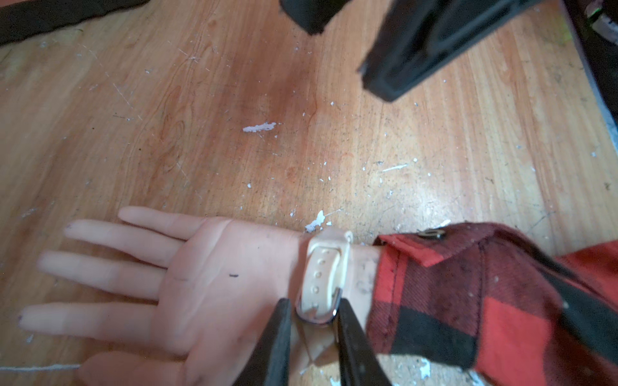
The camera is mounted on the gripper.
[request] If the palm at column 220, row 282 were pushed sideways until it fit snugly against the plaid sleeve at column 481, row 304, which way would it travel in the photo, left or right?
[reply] Right
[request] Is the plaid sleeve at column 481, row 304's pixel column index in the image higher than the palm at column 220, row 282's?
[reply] Yes
